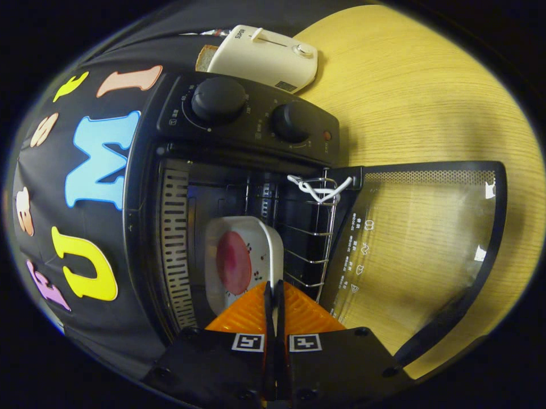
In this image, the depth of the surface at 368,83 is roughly 0.153m.
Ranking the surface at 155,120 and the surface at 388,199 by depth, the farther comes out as the surface at 388,199.
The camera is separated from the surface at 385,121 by 0.142m.
